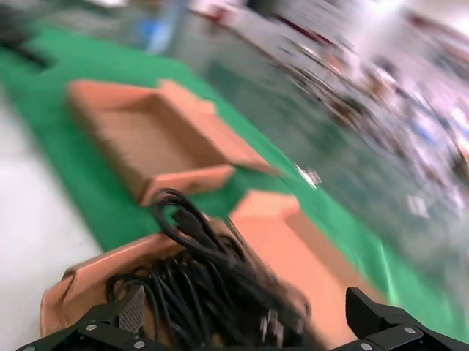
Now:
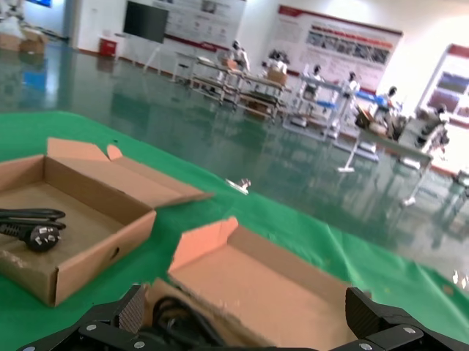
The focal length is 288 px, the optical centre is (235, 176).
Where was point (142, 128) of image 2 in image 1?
[228, 98]
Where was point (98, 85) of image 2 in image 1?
[202, 47]
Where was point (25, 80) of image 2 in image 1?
[143, 25]
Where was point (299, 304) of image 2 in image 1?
[332, 295]
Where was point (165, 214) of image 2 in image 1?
[237, 174]
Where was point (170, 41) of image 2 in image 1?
[280, 23]
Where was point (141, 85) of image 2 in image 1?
[239, 58]
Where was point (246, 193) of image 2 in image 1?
[314, 187]
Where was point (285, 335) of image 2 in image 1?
[312, 311]
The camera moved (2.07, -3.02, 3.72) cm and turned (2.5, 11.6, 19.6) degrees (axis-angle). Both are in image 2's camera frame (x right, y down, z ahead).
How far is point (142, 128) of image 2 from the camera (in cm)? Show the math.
In image 1: (228, 98)
Lens distortion: small
Corrected for the turn = (228, 98) rotated by (-2.5, -11.6, -19.6) degrees = (145, 126)
Shift in x = 145 − 142 = 3 px, too small to triangulate
Depth ≈ 297.5 cm
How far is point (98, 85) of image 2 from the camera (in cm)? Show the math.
In image 1: (202, 47)
Lens distortion: small
Corrected for the turn = (202, 47) rotated by (-2.5, -11.6, -19.6) degrees = (101, 84)
Shift in x = 101 − 98 = 3 px, too small to triangulate
Depth ≈ 398.4 cm
